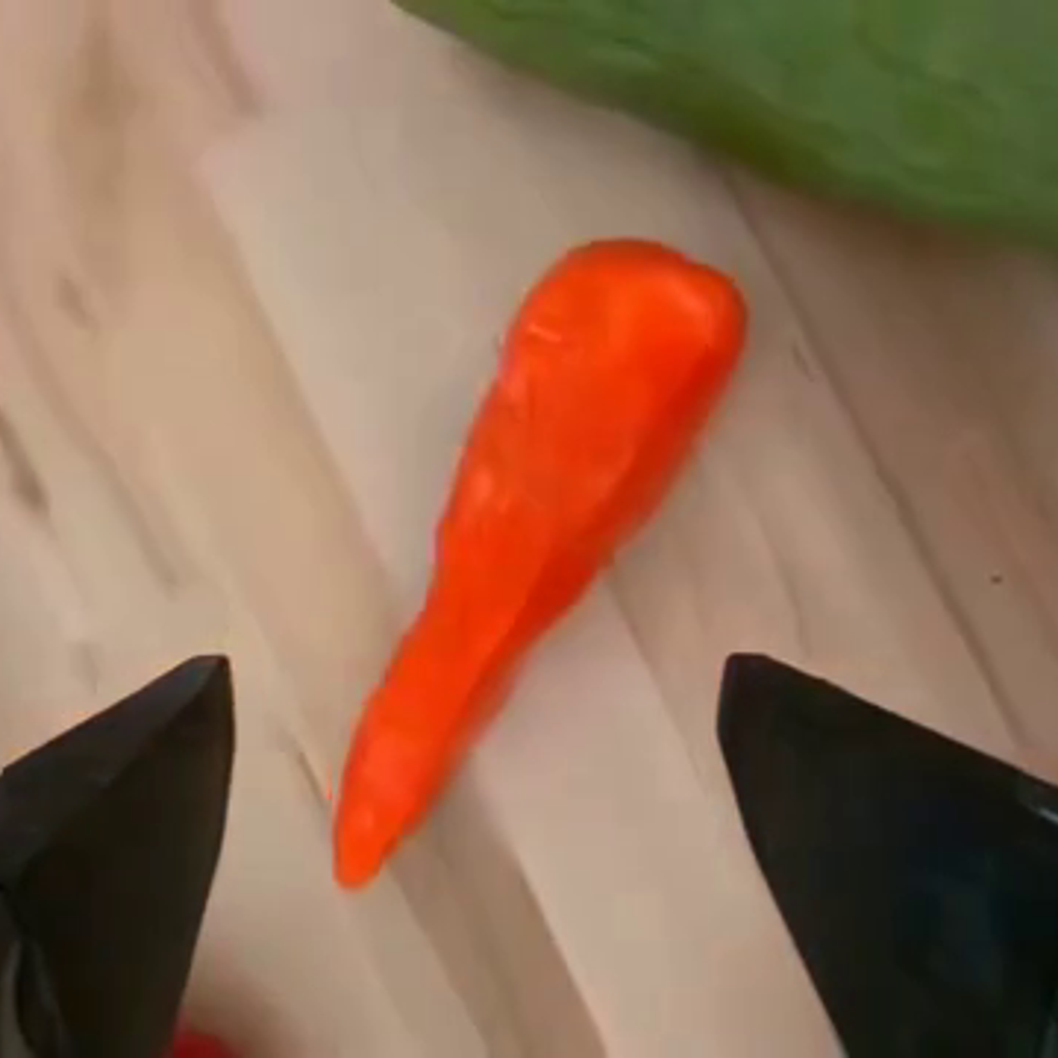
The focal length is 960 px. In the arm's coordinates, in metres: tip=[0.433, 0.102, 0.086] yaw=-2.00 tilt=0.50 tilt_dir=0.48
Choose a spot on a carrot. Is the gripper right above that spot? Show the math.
Carrot: at (624, 342)
Where the gripper would land: (618, 610)
Error right in the image ≈ 0.007 m
Error up in the image ≈ 0.048 m
Image right, in the arm's axes = (cos(yaw), sin(yaw)) = (cos(-2.00), sin(-2.00)) = (-0.416, -0.909)
Image up, in the arm's axes = (-sin(yaw), cos(yaw)) = (0.909, -0.416)
Move = error right · image right + error up · image up = 0.007 · (-0.416, -0.909) + 0.048 · (0.909, -0.416) = (0.041, -0.026) m
Target = tip + move = (0.433, 0.102) + (0.041, -0.026) = (0.474, 0.076) m
Distance to move = √(0.041² + (-0.026)²) = 0.049 m
Lined up (within 0.02 m)? 0.049 ≥ 0.02, so no
